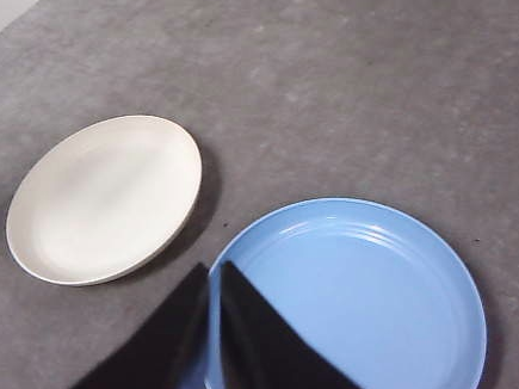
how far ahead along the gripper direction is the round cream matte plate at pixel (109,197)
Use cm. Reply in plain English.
Measured along the approach axis, the fingertips are short of the round cream matte plate at pixel (109,197) by 38.7 centimetres.
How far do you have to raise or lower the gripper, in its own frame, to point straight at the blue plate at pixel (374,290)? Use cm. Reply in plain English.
For the arm to point straight at the blue plate at pixel (374,290), its up/down shift in gripper coordinates is 17.2 centimetres down.
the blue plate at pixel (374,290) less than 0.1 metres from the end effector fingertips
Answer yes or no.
No.
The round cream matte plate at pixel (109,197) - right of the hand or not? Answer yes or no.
No.
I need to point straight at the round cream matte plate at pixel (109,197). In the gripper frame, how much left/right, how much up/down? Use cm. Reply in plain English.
The in-plane displacement from the gripper axis to the round cream matte plate at pixel (109,197) amounts to 10.5 centimetres left and 16.9 centimetres down.
